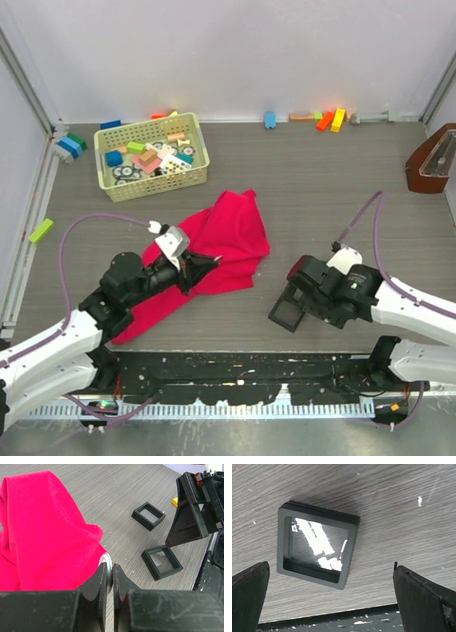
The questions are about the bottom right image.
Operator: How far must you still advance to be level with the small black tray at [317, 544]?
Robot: About 2.2in
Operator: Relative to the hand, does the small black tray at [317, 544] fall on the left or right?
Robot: Left
